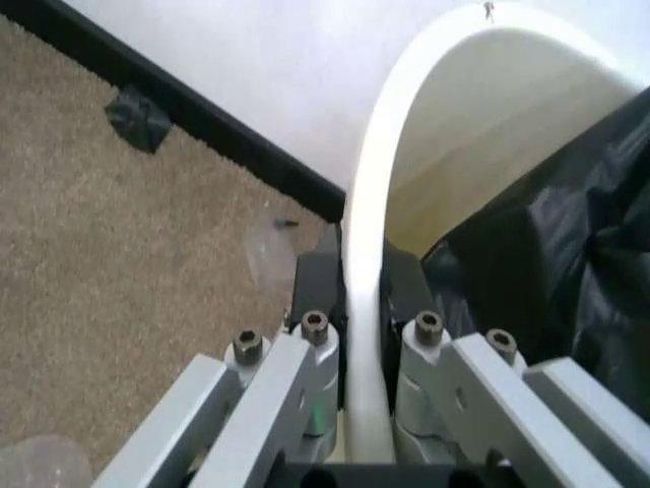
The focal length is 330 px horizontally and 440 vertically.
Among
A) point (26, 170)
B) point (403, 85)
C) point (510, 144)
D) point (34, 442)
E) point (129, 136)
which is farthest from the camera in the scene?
point (129, 136)

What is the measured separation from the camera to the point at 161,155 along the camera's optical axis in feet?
1.271

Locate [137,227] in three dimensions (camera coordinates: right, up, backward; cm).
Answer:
(-19.8, 1.5, -34.7)

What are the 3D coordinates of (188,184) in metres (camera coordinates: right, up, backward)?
(-0.163, 0.055, -0.393)

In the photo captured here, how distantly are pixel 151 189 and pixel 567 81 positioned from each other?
1.235 ft

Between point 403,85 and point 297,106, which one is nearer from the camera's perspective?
point 403,85

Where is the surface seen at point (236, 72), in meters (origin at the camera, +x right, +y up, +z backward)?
(-0.097, 0.144, -0.363)

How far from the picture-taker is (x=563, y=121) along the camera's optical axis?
7.07 inches

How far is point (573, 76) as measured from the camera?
16.3 centimetres

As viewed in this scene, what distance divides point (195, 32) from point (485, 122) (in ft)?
0.977

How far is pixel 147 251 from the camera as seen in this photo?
0.345 meters

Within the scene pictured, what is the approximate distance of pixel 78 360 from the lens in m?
0.284

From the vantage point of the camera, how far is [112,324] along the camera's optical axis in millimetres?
307

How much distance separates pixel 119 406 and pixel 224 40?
0.929 ft

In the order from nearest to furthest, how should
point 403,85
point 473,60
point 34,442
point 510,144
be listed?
point 403,85 < point 473,60 < point 510,144 < point 34,442

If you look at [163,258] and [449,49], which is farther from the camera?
[163,258]

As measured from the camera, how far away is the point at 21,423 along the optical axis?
25.3 centimetres

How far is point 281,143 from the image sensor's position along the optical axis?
41.7 centimetres

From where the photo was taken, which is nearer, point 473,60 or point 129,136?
point 473,60

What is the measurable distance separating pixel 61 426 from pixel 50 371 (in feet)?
0.117

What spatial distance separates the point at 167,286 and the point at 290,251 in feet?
0.512

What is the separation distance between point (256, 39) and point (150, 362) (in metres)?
0.262

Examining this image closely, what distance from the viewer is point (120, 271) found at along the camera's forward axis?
1.066 feet
